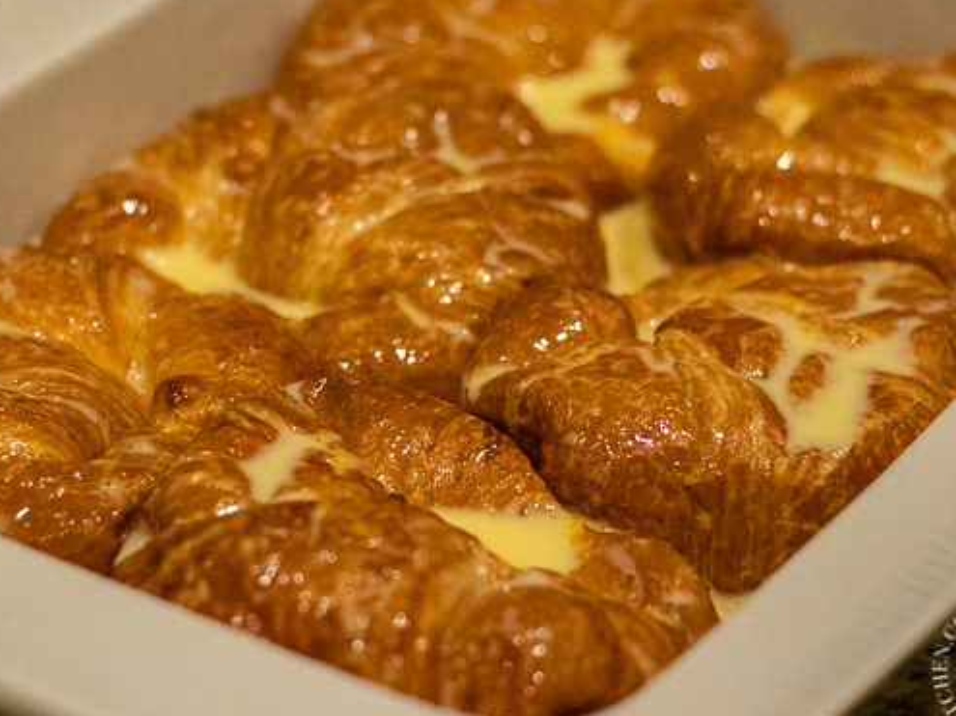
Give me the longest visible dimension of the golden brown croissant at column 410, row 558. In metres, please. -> ~0.120 metres
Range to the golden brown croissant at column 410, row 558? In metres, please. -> ~0.510 metres
